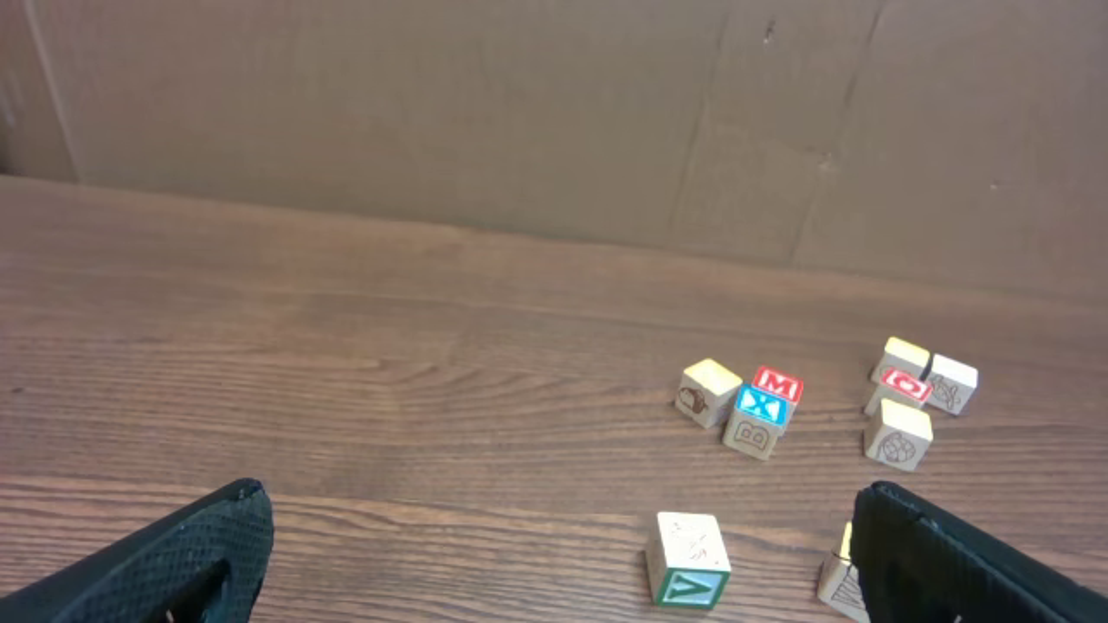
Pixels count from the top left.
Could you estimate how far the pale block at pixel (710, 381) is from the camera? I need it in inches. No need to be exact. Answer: Looks like 14 in.
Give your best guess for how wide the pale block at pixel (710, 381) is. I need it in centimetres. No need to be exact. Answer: The pale block at pixel (710, 381): about 4 cm.
